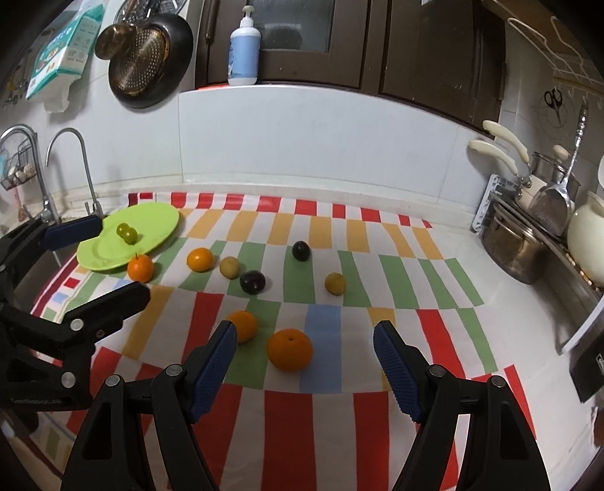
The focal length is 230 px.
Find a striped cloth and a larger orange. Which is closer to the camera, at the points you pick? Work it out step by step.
Striped cloth: at (328, 425), depth ≈ 16.0 cm
Larger orange: at (288, 346), depth ≈ 18.8 cm
Compare the depths: 16.0 < 18.8
Closer: striped cloth
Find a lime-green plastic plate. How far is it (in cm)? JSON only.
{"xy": [154, 220], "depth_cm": 37.6}
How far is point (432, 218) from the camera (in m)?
0.485
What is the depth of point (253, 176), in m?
0.450
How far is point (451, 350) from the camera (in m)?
0.224
